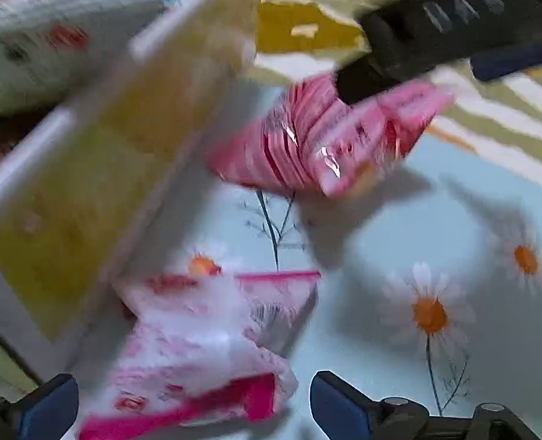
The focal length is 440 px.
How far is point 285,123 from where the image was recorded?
0.238m

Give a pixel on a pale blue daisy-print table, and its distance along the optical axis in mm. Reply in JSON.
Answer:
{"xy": [468, 248], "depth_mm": 257}

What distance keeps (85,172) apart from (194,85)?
0.327ft

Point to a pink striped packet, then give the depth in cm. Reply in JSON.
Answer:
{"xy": [326, 142], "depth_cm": 21.3}

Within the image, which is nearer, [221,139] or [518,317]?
[518,317]

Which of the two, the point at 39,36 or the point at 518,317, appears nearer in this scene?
the point at 39,36

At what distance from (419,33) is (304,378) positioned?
0.159 m

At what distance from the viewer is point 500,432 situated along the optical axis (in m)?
0.084

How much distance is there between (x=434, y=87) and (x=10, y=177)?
0.716 ft

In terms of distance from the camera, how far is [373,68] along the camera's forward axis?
135mm

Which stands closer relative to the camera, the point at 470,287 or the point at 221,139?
the point at 470,287

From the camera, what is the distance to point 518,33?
0.101 metres

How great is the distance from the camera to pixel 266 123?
0.251 meters

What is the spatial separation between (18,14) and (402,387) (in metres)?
0.215

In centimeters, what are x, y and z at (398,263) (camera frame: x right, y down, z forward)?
(7.3, 2.3, 24.4)

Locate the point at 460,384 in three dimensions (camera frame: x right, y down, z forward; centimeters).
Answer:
(10.2, 8.1, 20.4)

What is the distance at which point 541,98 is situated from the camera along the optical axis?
727 millimetres

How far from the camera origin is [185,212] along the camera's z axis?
0.828 ft

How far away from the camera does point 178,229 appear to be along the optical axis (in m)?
0.245

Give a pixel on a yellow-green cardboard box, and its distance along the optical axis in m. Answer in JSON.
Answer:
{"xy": [90, 207], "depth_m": 0.155}
